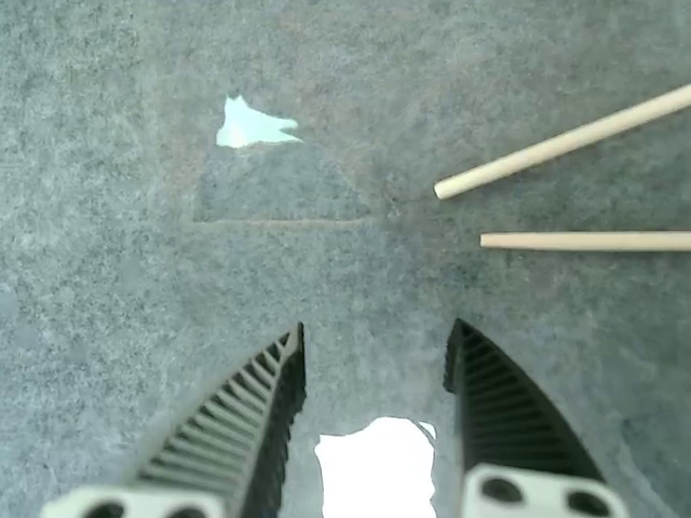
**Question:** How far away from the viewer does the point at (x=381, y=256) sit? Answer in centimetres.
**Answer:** The depth is 18.0 centimetres.

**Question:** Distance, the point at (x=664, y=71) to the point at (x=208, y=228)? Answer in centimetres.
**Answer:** Looks like 17.2 centimetres.

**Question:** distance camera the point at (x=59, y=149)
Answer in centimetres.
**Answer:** The camera is 21.9 centimetres from the point at (x=59, y=149).

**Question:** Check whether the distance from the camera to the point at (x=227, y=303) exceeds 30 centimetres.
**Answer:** nope

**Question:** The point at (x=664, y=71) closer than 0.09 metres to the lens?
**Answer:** nope

